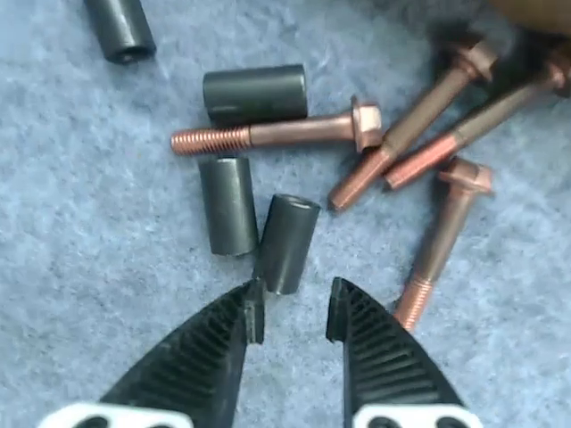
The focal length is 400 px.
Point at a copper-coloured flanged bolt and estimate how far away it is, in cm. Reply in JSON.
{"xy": [468, 178], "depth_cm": 13.4}
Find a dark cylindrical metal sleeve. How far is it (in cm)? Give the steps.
Position in the image: (292, 214)
Edges: (272, 292), (297, 197)
Size in pixels = √((297 - 272)² + (292 - 197)²) = 98 px
Physical size ≈ 3.5 cm
Depth = focal length × physical size / size in pixels = 400 × 3.5 / 98 = 14.3 cm
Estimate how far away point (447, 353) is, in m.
0.161
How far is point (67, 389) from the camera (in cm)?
16.9
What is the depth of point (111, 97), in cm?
14.9
